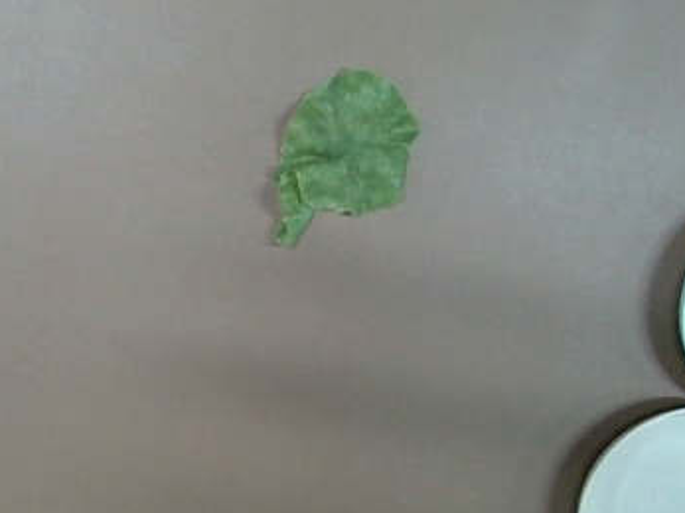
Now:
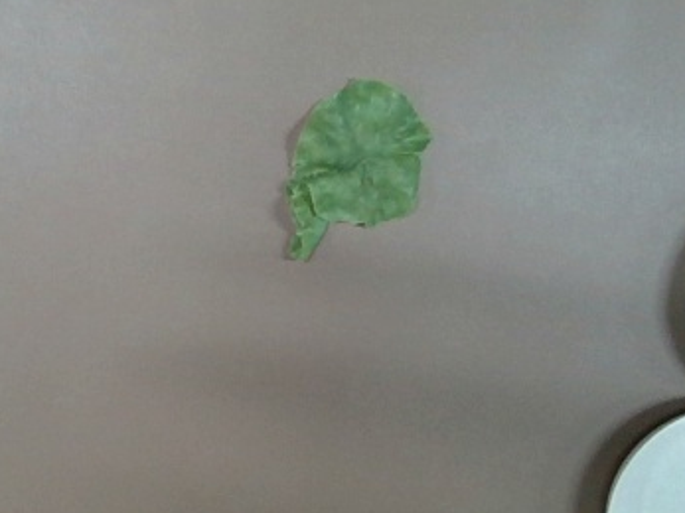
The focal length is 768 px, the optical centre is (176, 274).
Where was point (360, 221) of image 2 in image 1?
[346, 210]
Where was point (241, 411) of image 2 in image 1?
[222, 394]
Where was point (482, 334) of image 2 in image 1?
[463, 327]
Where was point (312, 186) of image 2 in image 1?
[300, 173]
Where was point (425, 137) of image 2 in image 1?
[414, 128]
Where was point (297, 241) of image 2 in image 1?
[282, 227]
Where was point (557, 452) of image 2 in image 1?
[533, 448]
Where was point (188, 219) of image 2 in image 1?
[176, 202]
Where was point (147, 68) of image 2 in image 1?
[140, 49]
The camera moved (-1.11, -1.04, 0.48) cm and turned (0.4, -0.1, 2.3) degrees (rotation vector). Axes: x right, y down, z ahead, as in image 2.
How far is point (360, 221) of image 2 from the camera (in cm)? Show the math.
Match in image 1: (346, 210)
Lens distortion: small
Corrected for the turn = (346, 210) rotated by (-0.4, 0.1, -2.3) degrees = (345, 209)
Parallax in x = 345 - 360 = -15 px
Pixels from centre = 345 - 176 = 169 px
Depth = (focal length * move right - pixels from centre * move ahead) / parallax = (768 * (-1.11) - 169 * 0.48) / (-15) = (-852.48 - 81.12) / (-15) = -933.6 / (-15) = 62.2 cm
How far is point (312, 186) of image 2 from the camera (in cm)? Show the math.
Match in image 1: (300, 173)
Lens distortion: small
Corrected for the turn = (300, 173) rotated by (-0.4, 0.1, -2.3) degrees = (297, 174)
Parallax in x = 297 - 312 = -15 px
Pixels from centre = 297 - 176 = 121 px
Depth = (focal length * move right - pixels from centre * move ahead) / parallax = (768 * (-1.11) - 121 * 0.48) / (-15) = (-852.48 - 58.08) / (-15) = -910.56 / (-15) = 60.7 cm
